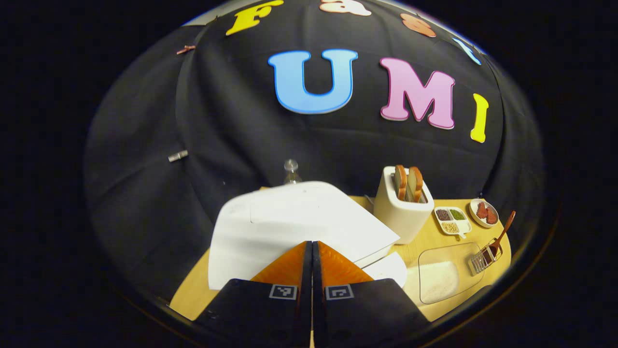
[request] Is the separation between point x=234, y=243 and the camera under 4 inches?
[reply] No
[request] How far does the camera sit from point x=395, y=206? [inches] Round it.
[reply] About 12 inches
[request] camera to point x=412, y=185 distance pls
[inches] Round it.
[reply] About 13 inches
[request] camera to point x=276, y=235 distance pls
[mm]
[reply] About 184 millimeters
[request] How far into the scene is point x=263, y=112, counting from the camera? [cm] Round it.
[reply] About 51 centimeters
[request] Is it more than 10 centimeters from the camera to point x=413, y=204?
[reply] Yes
